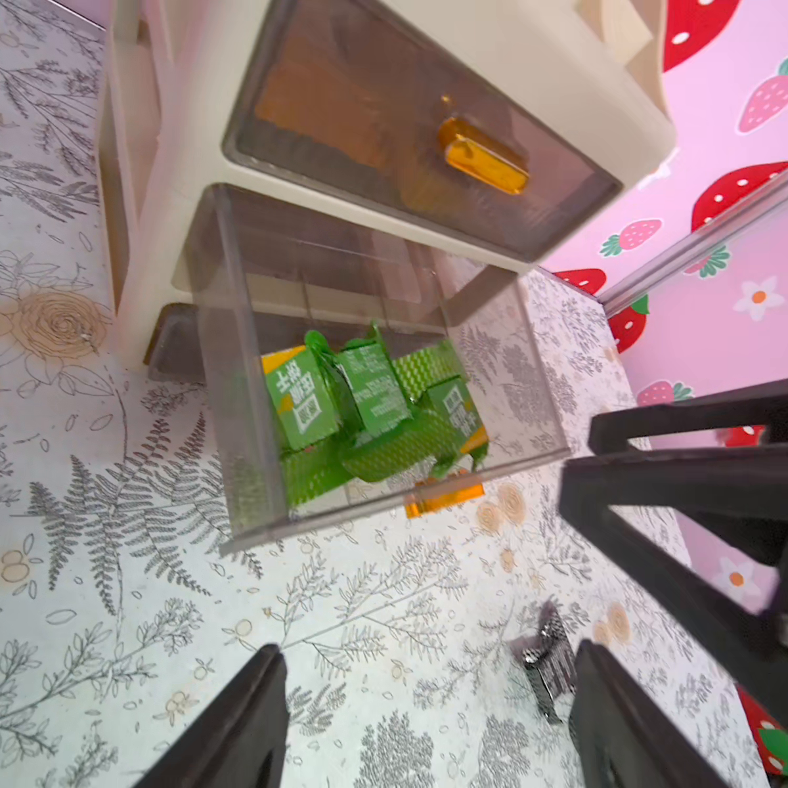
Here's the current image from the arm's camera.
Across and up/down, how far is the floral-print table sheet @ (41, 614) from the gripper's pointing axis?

178 millimetres left, then 78 millimetres down

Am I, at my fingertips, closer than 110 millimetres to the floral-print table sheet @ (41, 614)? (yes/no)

no

